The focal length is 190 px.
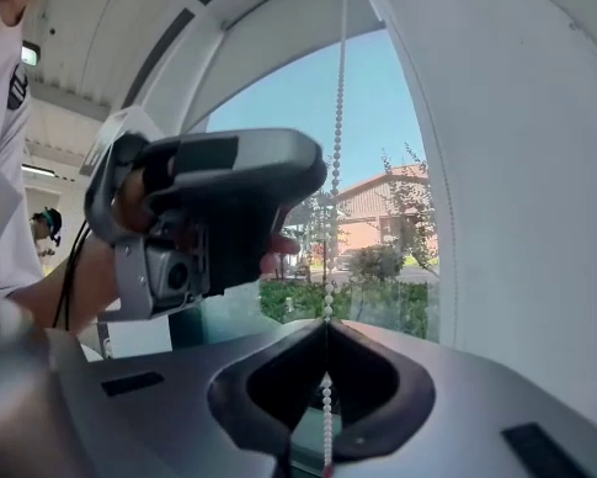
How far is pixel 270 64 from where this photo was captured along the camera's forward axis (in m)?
0.371

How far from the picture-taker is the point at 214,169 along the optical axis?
3.47 inches

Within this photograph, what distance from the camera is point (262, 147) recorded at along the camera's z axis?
0.090m

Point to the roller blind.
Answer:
[296, 25]

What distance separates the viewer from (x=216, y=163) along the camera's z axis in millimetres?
89

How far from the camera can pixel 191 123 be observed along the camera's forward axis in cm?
57.3

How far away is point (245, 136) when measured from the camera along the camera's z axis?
9.0cm

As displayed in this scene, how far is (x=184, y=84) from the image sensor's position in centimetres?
61.3

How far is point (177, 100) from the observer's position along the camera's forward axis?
604 mm
